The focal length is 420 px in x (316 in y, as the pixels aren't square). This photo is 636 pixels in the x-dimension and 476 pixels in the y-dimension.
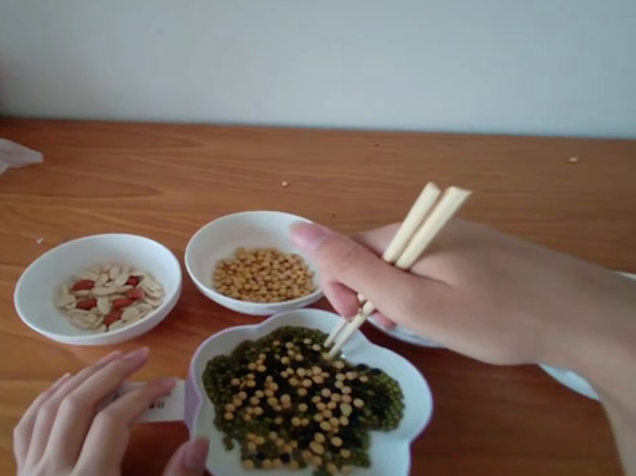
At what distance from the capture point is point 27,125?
48.8cm

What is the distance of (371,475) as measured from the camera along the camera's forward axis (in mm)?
252

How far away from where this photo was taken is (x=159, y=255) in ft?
1.01

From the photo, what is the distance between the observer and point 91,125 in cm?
50.3

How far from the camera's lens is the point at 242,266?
348mm

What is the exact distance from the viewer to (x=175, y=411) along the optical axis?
23.2 centimetres

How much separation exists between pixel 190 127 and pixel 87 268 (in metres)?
0.31

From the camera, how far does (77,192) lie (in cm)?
41.7

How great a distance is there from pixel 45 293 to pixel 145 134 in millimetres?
323

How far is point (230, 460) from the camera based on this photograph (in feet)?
0.80

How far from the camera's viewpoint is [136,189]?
432mm

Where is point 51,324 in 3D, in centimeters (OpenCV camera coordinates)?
(-19.3, 8.5, 26.9)

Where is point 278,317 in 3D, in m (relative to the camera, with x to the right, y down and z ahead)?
(-0.029, 0.075, 0.293)

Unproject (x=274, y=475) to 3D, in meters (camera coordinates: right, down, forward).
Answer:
(-0.026, 0.185, 0.242)
